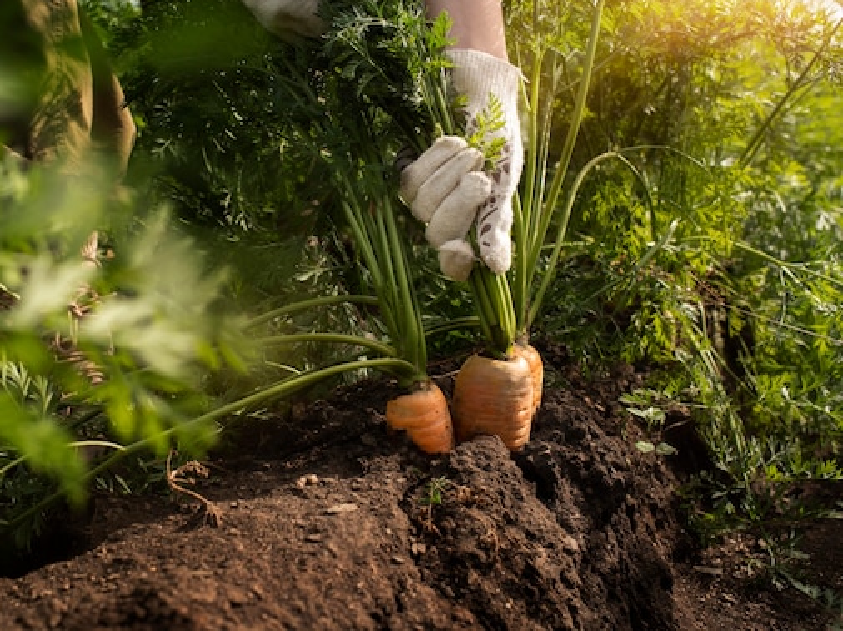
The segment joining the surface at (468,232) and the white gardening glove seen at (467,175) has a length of two inches.
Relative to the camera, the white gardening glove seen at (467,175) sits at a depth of forty inches.
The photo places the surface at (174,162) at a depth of forty-two inches.
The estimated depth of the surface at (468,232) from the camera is forty-two inches.
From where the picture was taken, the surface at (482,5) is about forty-three inches away.
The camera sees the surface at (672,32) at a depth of fifty inches.
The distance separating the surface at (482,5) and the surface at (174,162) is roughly ten inches.
